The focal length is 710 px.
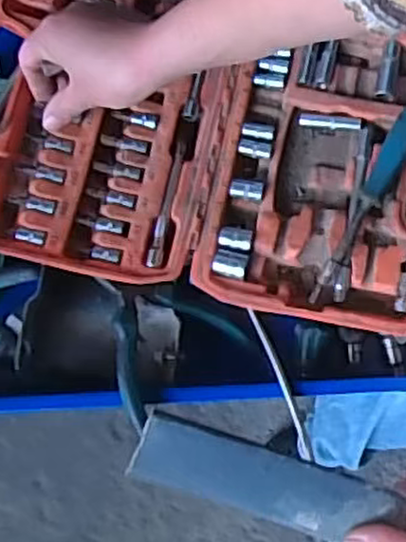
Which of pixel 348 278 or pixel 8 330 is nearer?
pixel 348 278

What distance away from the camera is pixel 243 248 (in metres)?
0.544

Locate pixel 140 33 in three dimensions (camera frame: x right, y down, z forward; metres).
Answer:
(-0.039, -0.148, 0.439)

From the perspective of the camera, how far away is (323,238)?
0.546 m

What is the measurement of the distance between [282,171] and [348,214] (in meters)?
0.063

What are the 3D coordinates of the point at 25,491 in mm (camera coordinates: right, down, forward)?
(-279, 347, 1239)

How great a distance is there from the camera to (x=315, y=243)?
0.549 m

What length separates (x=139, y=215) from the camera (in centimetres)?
54.3

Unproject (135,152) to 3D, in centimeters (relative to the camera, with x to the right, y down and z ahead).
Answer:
(-5.1, -9.1, 54.9)

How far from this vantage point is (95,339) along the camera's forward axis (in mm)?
603

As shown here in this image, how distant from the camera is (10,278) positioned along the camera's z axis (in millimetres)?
555

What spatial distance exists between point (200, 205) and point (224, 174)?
0.030m

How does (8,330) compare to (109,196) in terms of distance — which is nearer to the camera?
(109,196)

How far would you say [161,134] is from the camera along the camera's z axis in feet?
1.807

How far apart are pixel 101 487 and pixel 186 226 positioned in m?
0.809

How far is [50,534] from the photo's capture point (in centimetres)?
122.5

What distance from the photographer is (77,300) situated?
60.2cm

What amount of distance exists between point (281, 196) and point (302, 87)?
8.9 cm

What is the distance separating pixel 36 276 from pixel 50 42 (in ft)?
0.573
